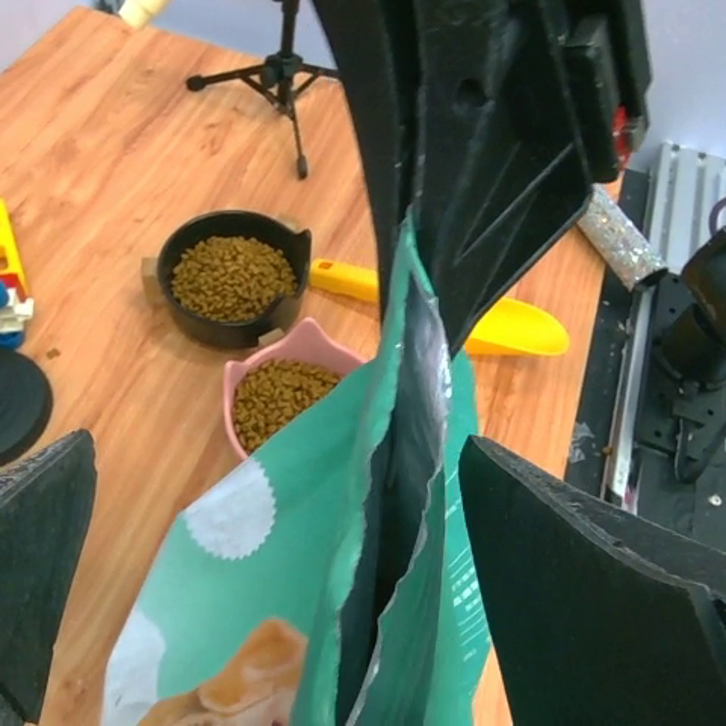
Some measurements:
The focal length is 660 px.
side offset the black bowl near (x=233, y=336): left: 0.041 meters
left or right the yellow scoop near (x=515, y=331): right
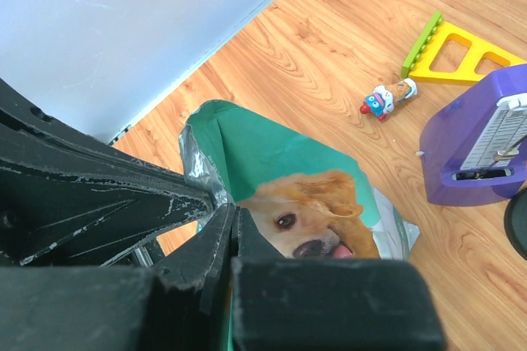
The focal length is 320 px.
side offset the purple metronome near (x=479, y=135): right: 0.217 meters
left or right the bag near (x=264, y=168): right
